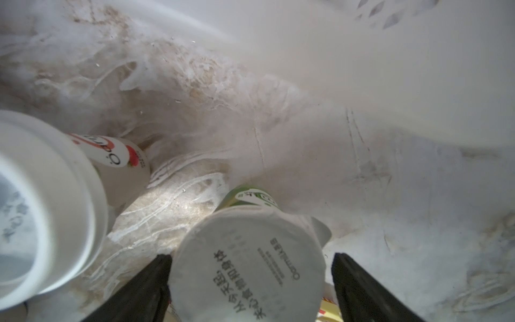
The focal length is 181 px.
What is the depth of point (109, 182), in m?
0.092
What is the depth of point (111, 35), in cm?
12.4
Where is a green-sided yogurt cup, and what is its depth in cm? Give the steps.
Pixel: (244, 275)
Edge pixels: (174, 253), (322, 253)
Apparent span = 322 − 174 = 148 px
True span ≈ 6.6 cm
Distance = focal length × true span ÷ apparent span = 181 × 6.6 ÷ 148 = 8.1 cm
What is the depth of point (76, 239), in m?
0.069
